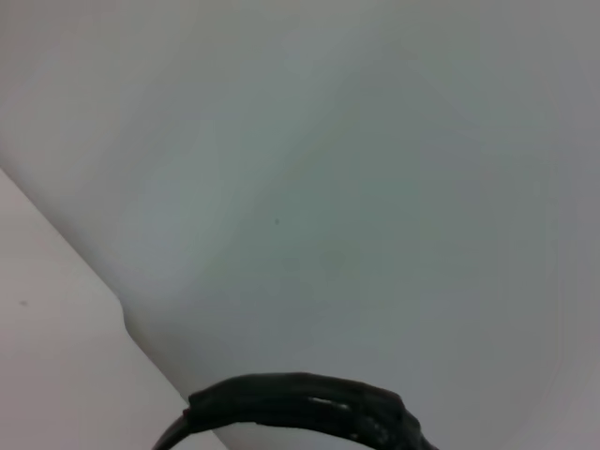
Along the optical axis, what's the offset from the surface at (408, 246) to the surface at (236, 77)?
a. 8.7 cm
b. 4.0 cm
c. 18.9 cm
a. 8.7 cm
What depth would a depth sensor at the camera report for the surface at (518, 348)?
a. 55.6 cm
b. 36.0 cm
b. 36.0 cm
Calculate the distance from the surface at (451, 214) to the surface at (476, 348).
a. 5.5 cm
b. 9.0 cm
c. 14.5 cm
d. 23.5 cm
b. 9.0 cm
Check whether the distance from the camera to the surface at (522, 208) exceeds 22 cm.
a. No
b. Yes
b. Yes
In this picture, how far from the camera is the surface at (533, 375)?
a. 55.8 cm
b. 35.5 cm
b. 35.5 cm
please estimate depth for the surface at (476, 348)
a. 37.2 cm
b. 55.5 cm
a. 37.2 cm
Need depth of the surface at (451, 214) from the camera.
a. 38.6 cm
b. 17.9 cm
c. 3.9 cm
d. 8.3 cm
a. 38.6 cm
